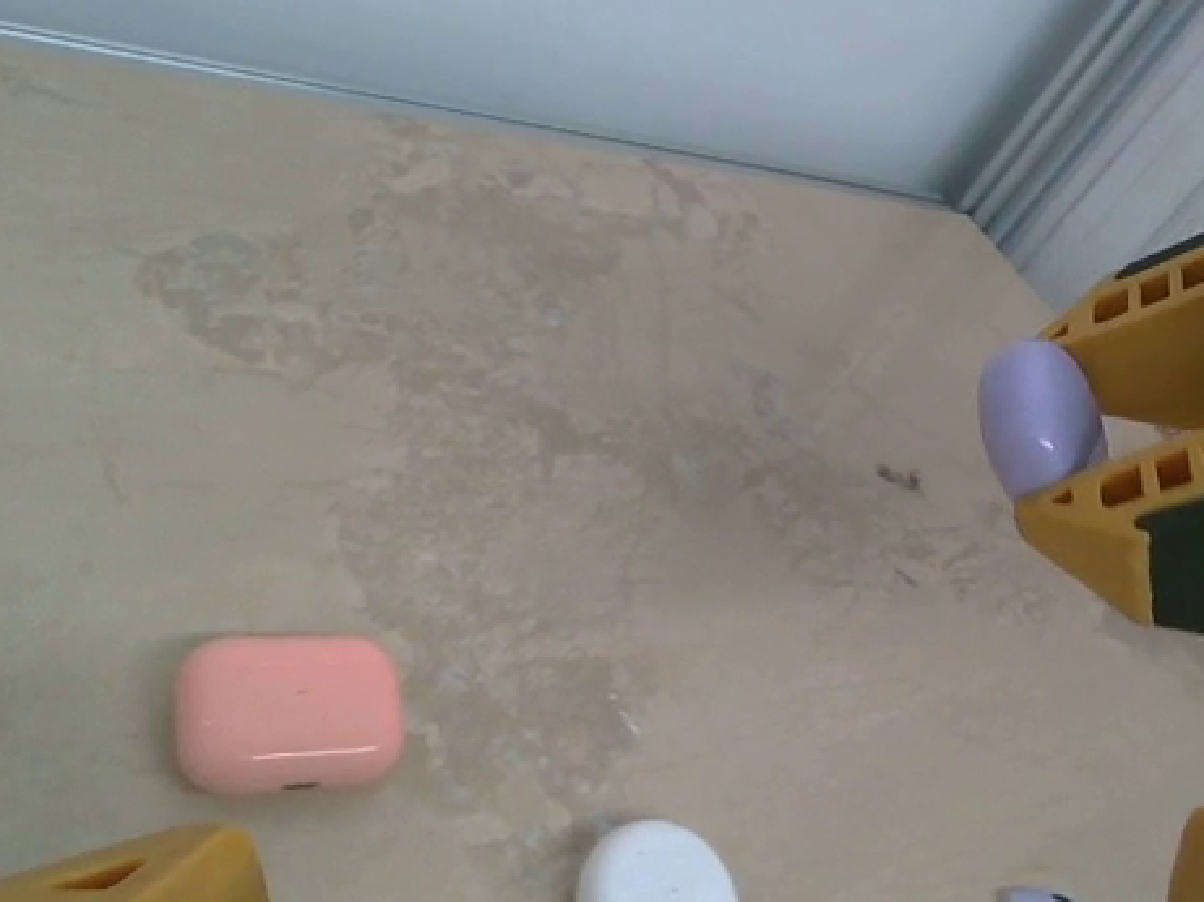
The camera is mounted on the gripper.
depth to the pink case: 272 mm
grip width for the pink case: 59 mm
